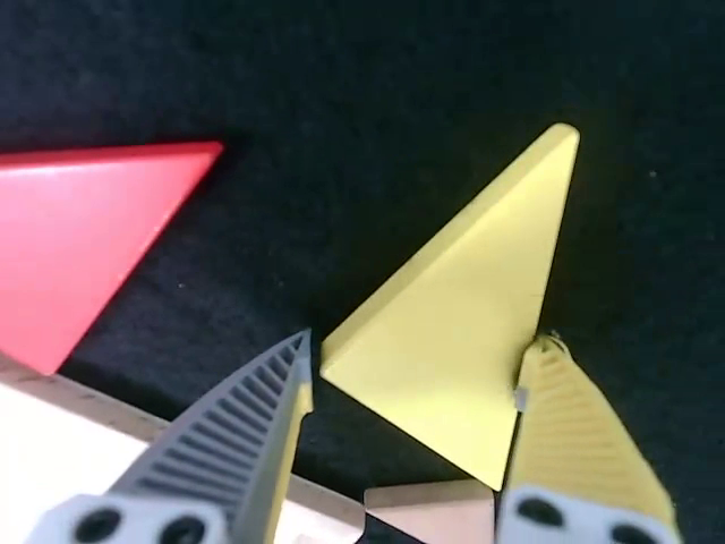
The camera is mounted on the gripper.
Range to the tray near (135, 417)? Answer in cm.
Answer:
13.6 cm
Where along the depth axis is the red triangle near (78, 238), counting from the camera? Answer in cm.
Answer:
10.9 cm
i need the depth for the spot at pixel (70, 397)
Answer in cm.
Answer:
12.9 cm
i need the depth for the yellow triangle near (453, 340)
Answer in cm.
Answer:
12.3 cm
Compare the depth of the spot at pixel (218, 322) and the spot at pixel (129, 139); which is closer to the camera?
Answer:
The spot at pixel (129, 139)
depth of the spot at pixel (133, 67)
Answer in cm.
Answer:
9.7 cm
